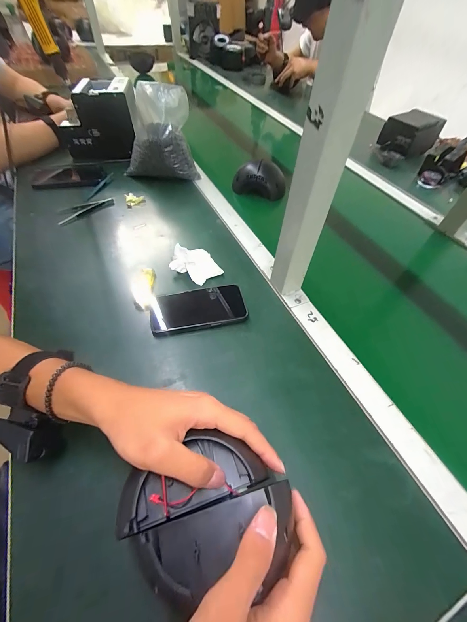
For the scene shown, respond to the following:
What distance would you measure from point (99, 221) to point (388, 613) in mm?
706

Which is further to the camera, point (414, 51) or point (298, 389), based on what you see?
point (414, 51)

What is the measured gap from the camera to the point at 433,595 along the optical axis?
249 millimetres

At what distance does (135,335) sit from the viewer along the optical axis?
1.293 ft

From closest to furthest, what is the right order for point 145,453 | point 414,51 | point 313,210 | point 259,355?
point 145,453 < point 313,210 < point 259,355 < point 414,51

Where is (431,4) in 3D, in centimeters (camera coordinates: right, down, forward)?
(72.7, -113.0, 99.2)

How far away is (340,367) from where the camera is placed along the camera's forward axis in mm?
380

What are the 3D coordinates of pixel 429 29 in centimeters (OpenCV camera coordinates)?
(78.2, -112.3, 107.5)

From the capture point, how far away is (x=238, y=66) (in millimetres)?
1466

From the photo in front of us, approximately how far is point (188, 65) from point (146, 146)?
1.362 m

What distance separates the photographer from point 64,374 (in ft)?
0.840

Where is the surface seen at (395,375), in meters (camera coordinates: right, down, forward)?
(0.264, 0.106, 0.441)

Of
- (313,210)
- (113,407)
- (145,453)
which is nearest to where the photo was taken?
(145,453)

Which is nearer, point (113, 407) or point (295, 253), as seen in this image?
point (113, 407)

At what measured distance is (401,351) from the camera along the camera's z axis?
444 mm

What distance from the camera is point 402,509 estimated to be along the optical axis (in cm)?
28.8

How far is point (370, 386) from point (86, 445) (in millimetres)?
361

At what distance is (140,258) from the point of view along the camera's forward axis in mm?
508

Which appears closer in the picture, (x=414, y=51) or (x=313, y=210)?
(x=313, y=210)

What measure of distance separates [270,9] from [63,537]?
5.402ft

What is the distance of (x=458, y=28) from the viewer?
1.088 metres

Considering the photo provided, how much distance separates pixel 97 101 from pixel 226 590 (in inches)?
34.96

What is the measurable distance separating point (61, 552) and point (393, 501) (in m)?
0.339
